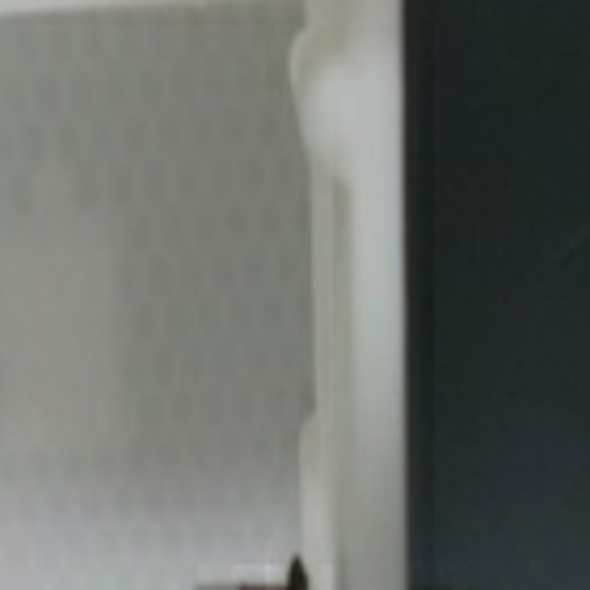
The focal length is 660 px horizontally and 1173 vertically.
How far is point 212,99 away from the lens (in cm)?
12.9

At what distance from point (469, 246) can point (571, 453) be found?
0.110ft

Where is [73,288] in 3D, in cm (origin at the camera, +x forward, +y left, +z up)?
(13.5, 4.5, 0.1)

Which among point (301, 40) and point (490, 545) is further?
point (490, 545)

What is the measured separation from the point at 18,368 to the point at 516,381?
0.342ft

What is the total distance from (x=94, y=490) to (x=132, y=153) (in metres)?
0.041

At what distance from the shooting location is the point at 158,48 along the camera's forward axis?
12.8 cm

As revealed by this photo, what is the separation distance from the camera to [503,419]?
14.4 centimetres

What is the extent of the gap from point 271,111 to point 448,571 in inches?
2.80

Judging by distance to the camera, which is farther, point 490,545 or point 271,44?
point 490,545

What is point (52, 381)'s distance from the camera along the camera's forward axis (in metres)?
0.138

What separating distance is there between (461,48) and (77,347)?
8.6 centimetres

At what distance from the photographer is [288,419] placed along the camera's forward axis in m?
0.136

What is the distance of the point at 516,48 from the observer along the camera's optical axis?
5.30 inches

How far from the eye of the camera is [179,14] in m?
0.127

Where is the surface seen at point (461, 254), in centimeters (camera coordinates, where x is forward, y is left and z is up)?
(14.1, -3.6, 0.5)

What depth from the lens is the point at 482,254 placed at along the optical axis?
14.1 centimetres

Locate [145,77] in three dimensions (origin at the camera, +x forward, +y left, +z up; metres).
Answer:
(0.129, 0.029, 0.024)

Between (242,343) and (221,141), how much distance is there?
0.076 feet

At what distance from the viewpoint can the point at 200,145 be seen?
5.12 inches
